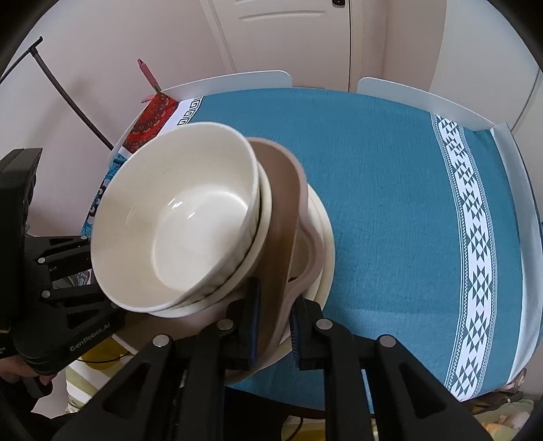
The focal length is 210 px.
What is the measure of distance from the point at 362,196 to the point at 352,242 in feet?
0.164

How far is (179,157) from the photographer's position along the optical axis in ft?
0.383

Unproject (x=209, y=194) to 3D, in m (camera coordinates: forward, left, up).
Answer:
(0.130, 0.040, 0.024)

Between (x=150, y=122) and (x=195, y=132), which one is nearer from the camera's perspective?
(x=195, y=132)

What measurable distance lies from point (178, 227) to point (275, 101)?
246 millimetres

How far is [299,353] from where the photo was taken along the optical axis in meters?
0.066

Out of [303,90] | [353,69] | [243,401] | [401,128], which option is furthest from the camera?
[353,69]

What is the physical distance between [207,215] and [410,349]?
0.199 metres

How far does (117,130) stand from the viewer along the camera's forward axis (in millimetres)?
575

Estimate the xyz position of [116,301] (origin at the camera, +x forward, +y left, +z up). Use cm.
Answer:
(6.8, 6.7, -3.0)

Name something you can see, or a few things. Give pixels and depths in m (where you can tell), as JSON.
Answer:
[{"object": "teal tablecloth", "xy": [390, 203], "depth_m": 0.185}, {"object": "white door", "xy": [288, 34]}, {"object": "table stand white chair backs", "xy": [237, 79], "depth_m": 0.278}]

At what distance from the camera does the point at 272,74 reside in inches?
10.31

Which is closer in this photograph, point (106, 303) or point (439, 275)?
point (106, 303)

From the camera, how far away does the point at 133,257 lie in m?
0.104

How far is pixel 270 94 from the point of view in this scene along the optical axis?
0.277 m

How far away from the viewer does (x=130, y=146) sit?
0.901ft

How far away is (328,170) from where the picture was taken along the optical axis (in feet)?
0.690

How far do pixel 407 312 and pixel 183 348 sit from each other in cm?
17.6
